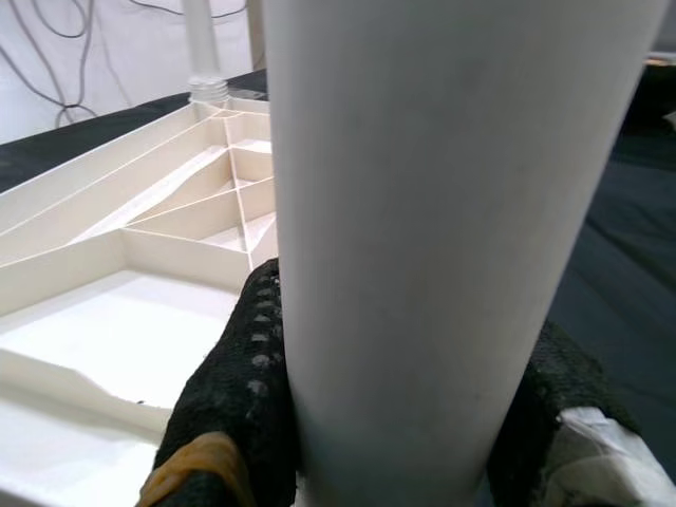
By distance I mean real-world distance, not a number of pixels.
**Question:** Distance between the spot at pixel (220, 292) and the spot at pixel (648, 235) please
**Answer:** 28.3 centimetres

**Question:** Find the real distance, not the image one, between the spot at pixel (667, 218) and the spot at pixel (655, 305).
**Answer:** 11.0 centimetres

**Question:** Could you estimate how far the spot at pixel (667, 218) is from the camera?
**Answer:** 30.8 centimetres

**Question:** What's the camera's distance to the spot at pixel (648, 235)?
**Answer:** 29.1 centimetres

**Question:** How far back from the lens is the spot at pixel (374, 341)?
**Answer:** 5.1 centimetres

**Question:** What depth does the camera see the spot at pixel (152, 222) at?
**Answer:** 24.5 centimetres

